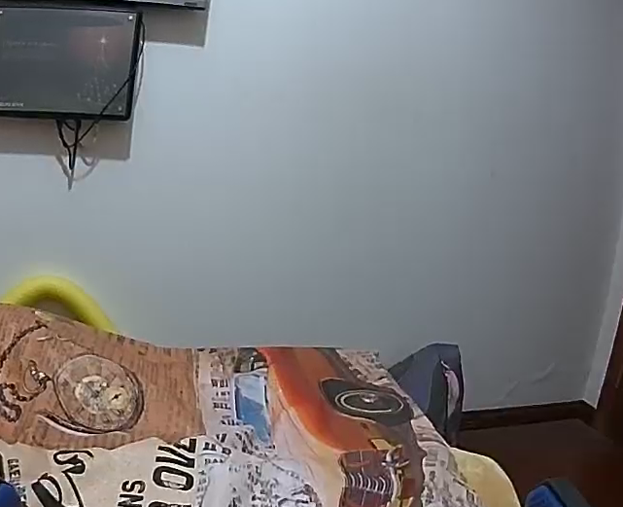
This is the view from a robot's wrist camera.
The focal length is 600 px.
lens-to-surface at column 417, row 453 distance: 2.5 feet
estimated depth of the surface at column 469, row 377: 6.8 feet
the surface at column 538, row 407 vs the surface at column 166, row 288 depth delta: 2.0 feet
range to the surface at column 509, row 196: 6.5 feet
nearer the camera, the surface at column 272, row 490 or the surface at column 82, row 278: The surface at column 272, row 490
